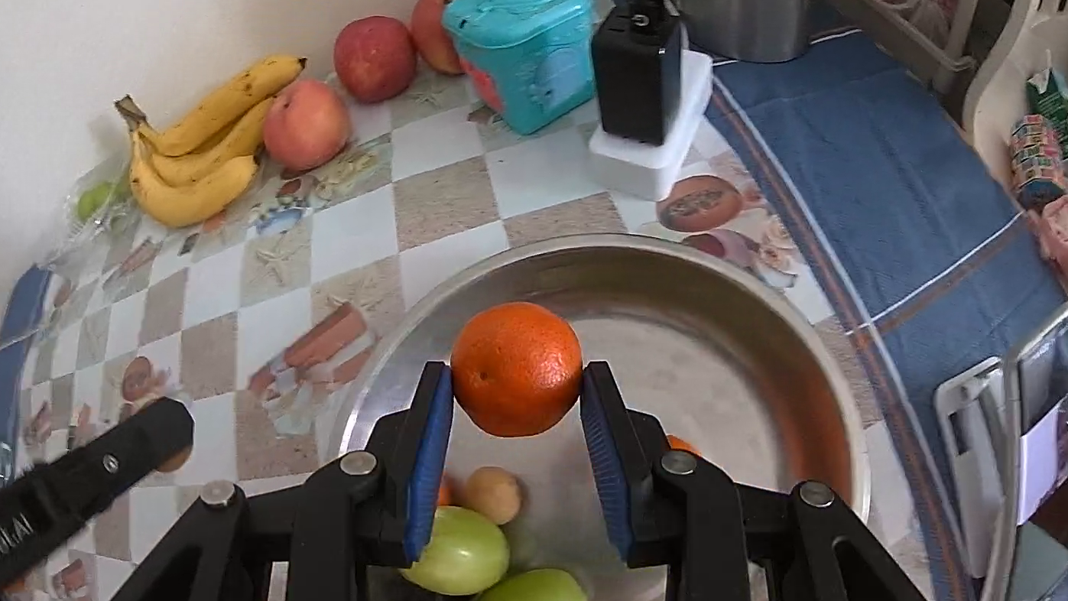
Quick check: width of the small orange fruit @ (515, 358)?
1.3 inches
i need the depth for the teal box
9.7 inches
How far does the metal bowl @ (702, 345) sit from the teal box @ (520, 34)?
7.6 inches
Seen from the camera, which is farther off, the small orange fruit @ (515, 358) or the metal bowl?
The metal bowl
